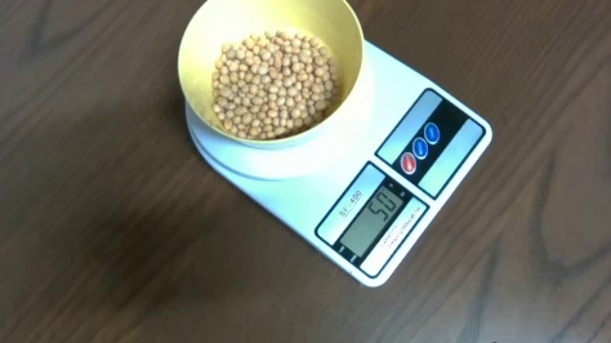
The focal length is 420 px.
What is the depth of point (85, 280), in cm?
33.3
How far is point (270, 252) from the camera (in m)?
0.321
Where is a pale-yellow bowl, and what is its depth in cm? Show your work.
Position in the image: (233, 16)
Opposite edges: (179, 71), (360, 71)
Size in pixels = 360 - 179 = 181 px
Real size ≈ 11.7 cm
Distance = focal length × real size / size in pixels = 420 × 11.7 / 181 = 27.1 cm
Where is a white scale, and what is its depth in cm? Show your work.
Position in the image: (360, 186)
Opposite edges: (272, 211), (390, 57)
Size in pixels = √((390 - 272)² + (211 - 57)²) = 194 px
Real size ≈ 14.9 cm
Distance = focal length × real size / size in pixels = 420 × 14.9 / 194 = 32.3 cm
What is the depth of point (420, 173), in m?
0.303
